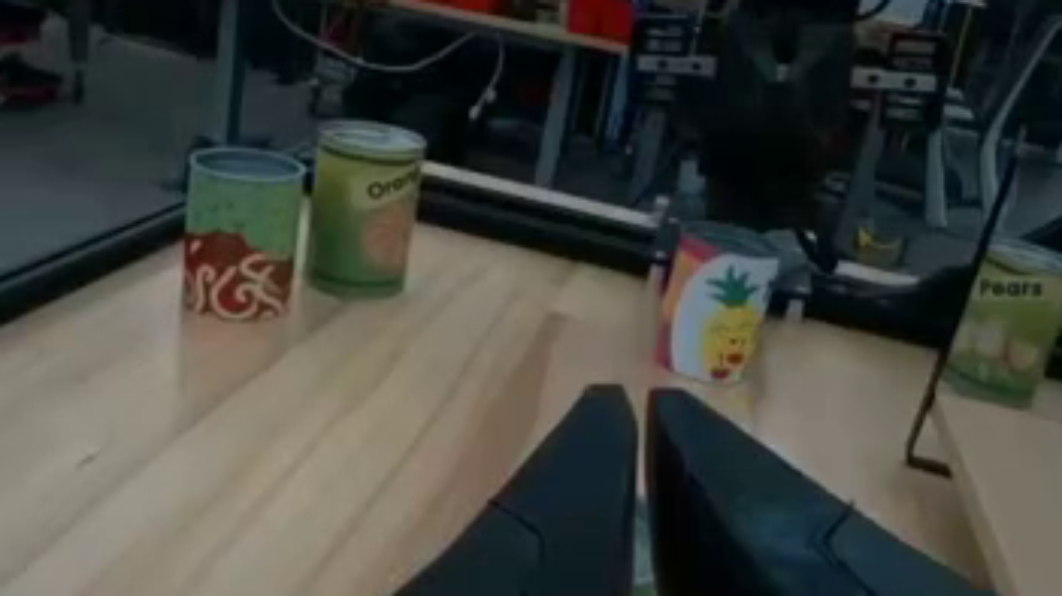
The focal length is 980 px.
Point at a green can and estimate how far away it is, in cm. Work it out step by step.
Position in the image: (1027, 279)
Endpoints: (965, 308), (1056, 340)
Apparent size = sqrt((1056 - 965)^2 + (340 - 308)^2) = 96 px
Actual size ≈ 6.2 cm
Depth = focal length * actual size / apparent size = 980 * 6.2 / 96 = 63.3 cm
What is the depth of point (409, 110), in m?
3.54
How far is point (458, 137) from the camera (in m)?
3.53
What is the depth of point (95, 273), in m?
0.58
